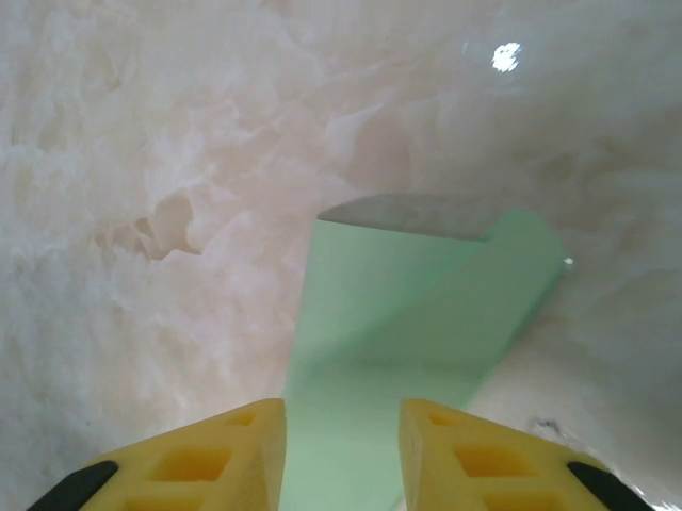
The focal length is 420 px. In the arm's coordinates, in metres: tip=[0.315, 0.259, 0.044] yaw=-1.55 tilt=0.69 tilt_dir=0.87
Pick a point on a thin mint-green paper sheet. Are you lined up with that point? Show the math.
Thin mint-green paper sheet: pixel (410, 314)
Spot straight below the gripper: (412, 373)
Error right in the image ≈ -0.001 m
Error up in the image ≈ 0.018 m
Image right, in the arm's axes = (cos(yaw), sin(yaw)) = (cos(-1.55), sin(-1.55)) = (0.021, -1.000)
Image up, in the arm's axes = (-sin(yaw), cos(yaw)) = (1.000, 0.021)
Move = error right × image right + error up × image up = -0.001 × (0.021, -1.000) + 0.018 × (1.000, 0.021) = (0.018, 0.001) m
New position = tip + move = (0.315, 0.259) + (0.018, 0.001) = (0.333, 0.260) m
Length of the move = √(0.018² + 0.001²) = 0.018 m
Lined up (within 0.02 m)? 0.018 < 0.02, so yes
